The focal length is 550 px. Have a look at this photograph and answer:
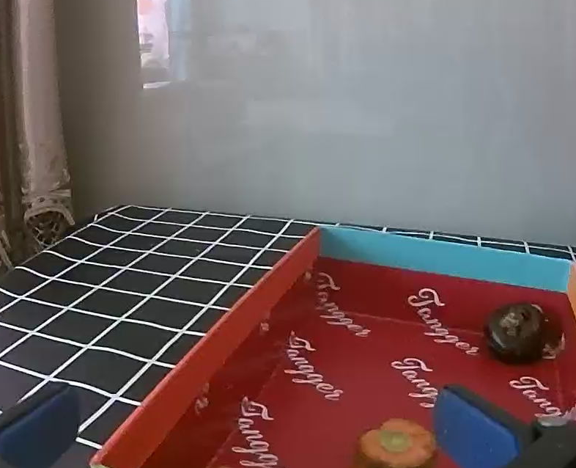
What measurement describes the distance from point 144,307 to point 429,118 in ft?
1.087

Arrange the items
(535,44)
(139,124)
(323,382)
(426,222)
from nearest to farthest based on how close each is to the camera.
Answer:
(323,382) < (535,44) < (426,222) < (139,124)

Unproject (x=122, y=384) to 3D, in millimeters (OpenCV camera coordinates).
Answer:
(-89, 81, 278)

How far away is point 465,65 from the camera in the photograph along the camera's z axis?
1.638ft

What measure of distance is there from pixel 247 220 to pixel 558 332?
1.094 ft

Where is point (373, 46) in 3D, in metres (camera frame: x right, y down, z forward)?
(0.086, -0.187, 0.520)

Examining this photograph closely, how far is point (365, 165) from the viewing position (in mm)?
556

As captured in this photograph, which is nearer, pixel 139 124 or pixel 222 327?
pixel 222 327

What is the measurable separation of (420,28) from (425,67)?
39mm

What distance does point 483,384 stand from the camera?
0.276m

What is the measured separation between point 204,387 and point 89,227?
366 mm

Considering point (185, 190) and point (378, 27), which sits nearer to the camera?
point (378, 27)

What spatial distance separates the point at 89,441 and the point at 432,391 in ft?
0.574

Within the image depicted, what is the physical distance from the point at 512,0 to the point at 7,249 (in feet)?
1.938

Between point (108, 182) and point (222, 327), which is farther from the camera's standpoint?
point (108, 182)

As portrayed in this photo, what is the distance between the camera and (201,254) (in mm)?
465

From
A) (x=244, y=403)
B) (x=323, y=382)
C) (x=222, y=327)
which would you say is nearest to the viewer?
(x=222, y=327)

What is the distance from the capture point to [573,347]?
0.265 metres

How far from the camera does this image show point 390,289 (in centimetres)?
34.4

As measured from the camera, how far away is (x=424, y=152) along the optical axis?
0.536 metres

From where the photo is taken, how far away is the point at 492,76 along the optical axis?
0.494 m

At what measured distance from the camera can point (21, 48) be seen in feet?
1.705

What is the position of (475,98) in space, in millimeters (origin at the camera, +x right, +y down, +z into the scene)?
(185, -133, 505)
